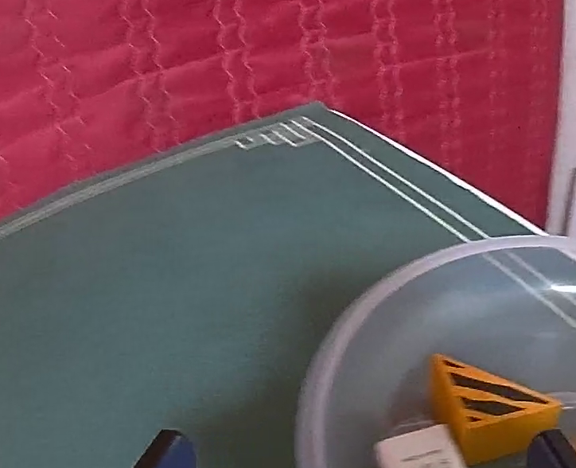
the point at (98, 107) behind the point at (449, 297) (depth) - 26.7 centimeters
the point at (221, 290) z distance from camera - 30.2 centimeters
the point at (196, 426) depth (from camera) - 21.9 centimeters
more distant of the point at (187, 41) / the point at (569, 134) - the point at (569, 134)
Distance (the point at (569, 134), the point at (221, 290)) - 79.5 centimeters
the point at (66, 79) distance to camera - 47.2 centimeters
